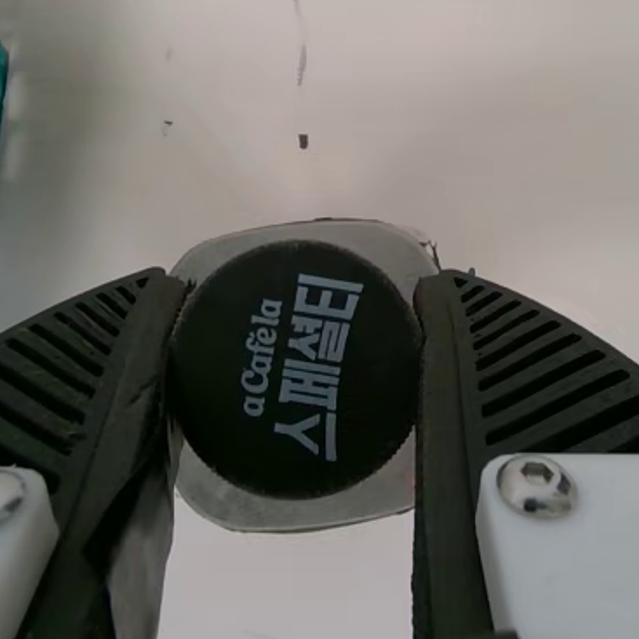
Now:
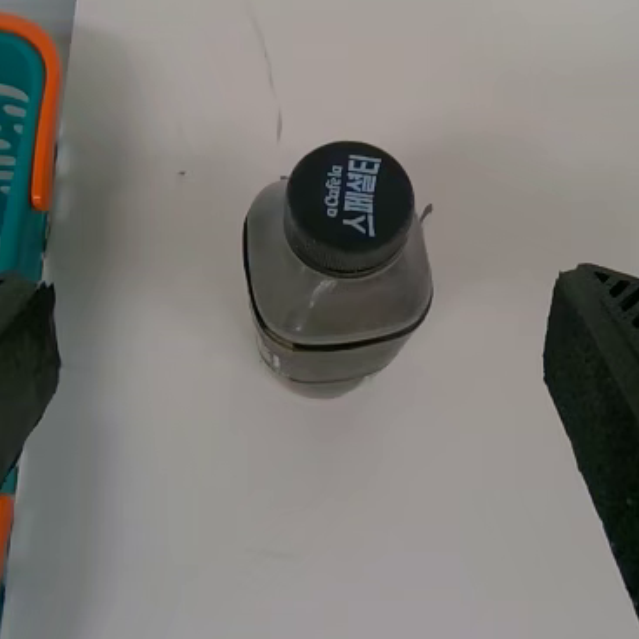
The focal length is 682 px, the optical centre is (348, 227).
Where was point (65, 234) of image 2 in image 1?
[13, 198]
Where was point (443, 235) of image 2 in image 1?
[509, 229]
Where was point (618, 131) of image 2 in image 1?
out of view
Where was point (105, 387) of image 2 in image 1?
hidden
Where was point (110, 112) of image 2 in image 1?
[77, 27]
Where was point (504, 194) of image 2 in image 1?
[596, 174]
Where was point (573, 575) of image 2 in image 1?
out of view
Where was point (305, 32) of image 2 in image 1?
out of view
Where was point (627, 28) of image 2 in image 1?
out of view
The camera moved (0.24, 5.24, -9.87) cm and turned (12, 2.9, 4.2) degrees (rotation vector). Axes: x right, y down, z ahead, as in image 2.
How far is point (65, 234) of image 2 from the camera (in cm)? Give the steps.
Match in image 1: (13, 198)
Lens distortion: small
With the camera's turn undone = (13, 198) rotated by (-12, -2.9, -4.2) degrees = (-33, 370)
Parallax in y = 370 - 234 = 136 px
Pixels from centre = 370 - 227 = 143 px
Depth = (focal length * move down - pixels from centre * move ahead) / parallax = (682 * 5.24 - 143 * (-9.87)) / 136 = (3573.68 - (-1411.41)) / 136 = 4985.09 / 136 = 36.7 cm
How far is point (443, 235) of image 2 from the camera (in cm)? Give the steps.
Match in image 1: (509, 229)
Lens distortion: small
With the camera's turn undone = (509, 229) rotated by (-12, -2.9, -4.2) degrees = (481, 362)
Parallax in y = 362 - 235 = 127 px
Pixels from centre = 362 - 227 = 135 px
Depth = (focal length * move down - pixels from centre * move ahead) / parallax = (682 * 5.24 - 135 * (-9.87)) / 127 = (3573.68 - (-1332.45)) / 127 = 4906.13 / 127 = 38.6 cm
